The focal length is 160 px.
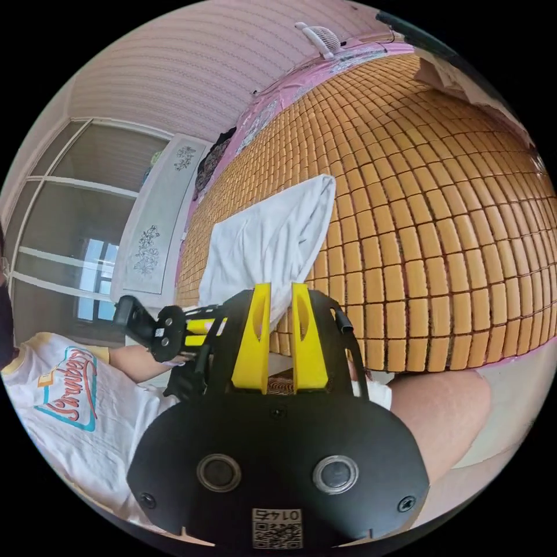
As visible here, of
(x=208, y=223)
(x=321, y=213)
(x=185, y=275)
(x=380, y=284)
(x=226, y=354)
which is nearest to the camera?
(x=226, y=354)

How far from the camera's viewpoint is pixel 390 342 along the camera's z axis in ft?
0.475

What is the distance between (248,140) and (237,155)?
0.307 feet

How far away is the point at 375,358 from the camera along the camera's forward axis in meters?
0.155

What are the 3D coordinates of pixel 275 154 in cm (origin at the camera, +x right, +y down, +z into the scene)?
(-1.1, -37.4, 37.8)

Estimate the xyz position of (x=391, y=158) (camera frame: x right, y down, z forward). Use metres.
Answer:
(0.155, -0.176, 0.152)

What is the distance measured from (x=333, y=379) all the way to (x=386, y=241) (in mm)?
169

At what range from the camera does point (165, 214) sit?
1.107 meters

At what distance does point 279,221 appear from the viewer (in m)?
0.286

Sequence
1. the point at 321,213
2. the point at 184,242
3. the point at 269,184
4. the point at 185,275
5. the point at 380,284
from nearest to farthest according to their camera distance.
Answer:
the point at 380,284
the point at 321,213
the point at 269,184
the point at 185,275
the point at 184,242

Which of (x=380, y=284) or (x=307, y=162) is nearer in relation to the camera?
(x=380, y=284)

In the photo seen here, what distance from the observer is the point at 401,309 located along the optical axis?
0.142 m

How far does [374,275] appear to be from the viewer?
0.550ft

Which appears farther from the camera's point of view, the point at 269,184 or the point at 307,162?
the point at 269,184

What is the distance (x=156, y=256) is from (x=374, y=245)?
1.421 meters

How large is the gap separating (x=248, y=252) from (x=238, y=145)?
0.822 m

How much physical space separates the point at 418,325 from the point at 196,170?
6.182 feet

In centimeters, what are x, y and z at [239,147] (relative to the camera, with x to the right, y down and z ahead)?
(-21.2, -73.0, 66.6)

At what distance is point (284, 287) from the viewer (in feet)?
0.838

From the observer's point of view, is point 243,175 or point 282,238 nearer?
point 282,238

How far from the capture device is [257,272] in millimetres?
307

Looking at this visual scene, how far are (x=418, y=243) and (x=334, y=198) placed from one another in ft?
0.453

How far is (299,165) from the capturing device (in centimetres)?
29.6
